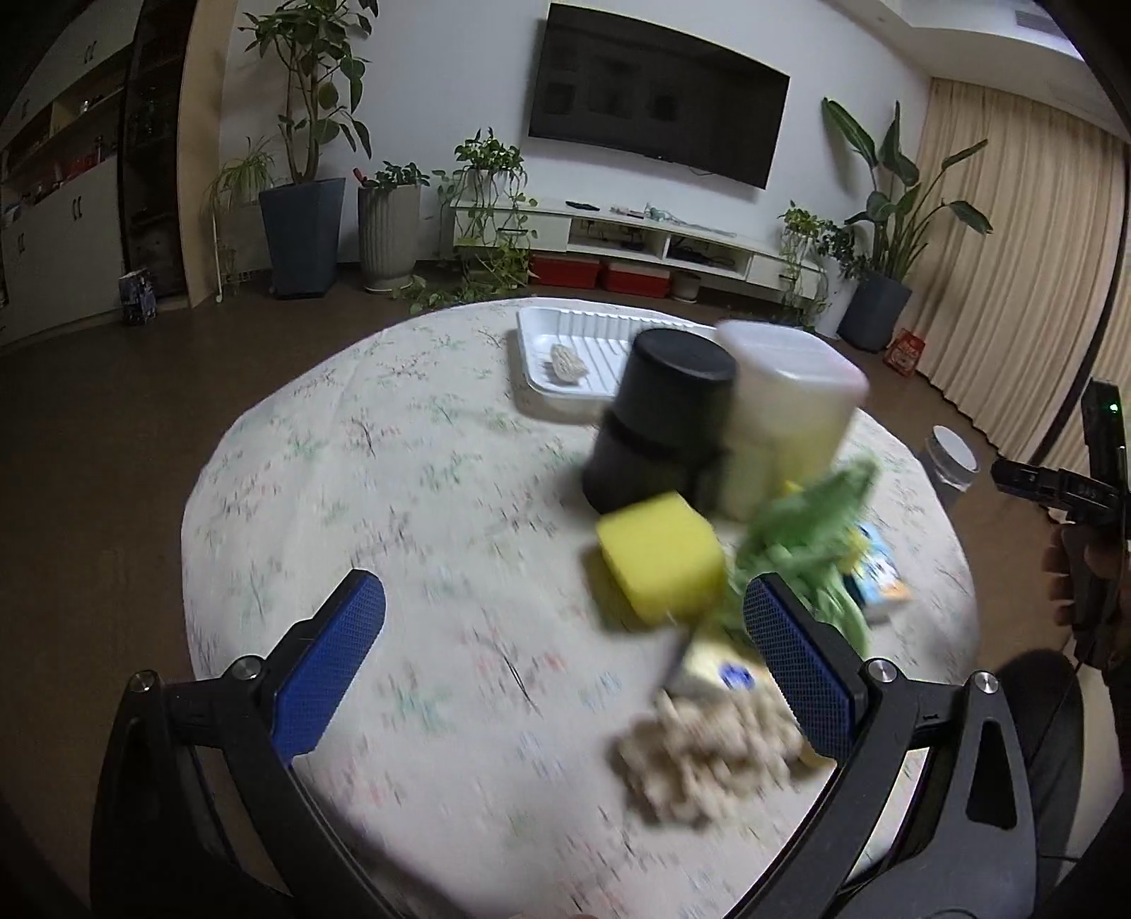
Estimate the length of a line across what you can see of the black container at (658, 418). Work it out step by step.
Real span ≈ 7.6 cm
Edge pixels: (602, 415), (722, 436)
Apparent span = √((722 - 602)² + (436 - 415)²) = 122 px
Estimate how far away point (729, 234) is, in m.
2.07
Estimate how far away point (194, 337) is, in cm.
132.8
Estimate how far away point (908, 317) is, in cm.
221.6
